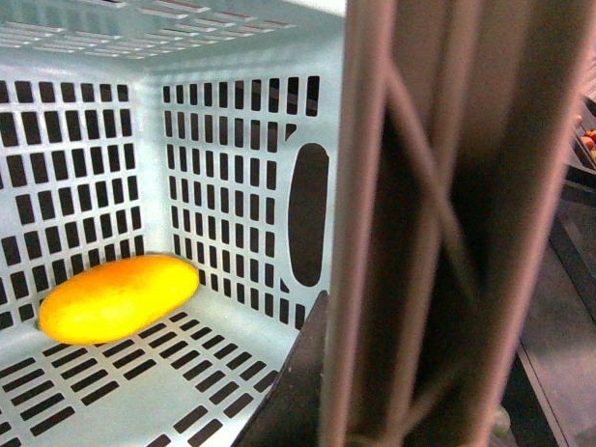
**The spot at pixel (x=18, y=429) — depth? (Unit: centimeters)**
22.6 cm.

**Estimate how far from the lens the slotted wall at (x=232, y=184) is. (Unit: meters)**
0.291 m.

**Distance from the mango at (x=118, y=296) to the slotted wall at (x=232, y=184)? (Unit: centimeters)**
12.3 cm.

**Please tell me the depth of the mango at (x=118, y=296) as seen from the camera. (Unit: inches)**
11.6 in.

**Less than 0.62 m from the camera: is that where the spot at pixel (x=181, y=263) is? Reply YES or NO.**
YES.

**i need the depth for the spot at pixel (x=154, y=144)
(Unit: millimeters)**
316 mm.

